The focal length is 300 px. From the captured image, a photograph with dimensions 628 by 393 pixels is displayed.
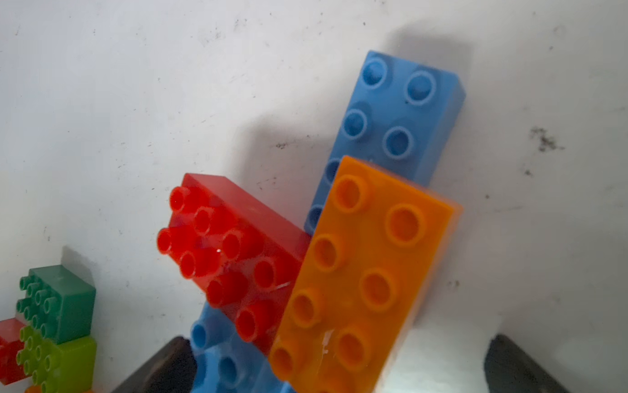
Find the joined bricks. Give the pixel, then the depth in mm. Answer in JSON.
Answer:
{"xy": [359, 287], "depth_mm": 80}

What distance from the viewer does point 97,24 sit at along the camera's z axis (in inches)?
10.17

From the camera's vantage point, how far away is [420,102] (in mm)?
87

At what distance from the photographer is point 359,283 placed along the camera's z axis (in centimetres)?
7.7

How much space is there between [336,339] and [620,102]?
0.101 m

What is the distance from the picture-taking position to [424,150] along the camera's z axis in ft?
0.294

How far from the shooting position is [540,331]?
0.089 meters

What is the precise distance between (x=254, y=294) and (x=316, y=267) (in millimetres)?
35

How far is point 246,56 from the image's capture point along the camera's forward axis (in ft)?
0.531

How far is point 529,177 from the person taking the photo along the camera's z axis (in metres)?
0.091

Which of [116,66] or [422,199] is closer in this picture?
[422,199]

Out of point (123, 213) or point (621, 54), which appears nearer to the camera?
point (621, 54)

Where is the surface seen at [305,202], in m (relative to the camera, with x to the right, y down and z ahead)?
(-0.003, 0.002, 0.139)

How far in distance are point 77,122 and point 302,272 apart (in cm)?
27.7

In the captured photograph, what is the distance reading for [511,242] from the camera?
94 mm

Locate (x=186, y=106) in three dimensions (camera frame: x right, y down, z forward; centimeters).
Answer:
(-7.6, -5.1, 18.8)

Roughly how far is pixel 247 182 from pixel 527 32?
0.427 feet

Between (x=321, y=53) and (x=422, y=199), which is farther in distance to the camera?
(x=321, y=53)
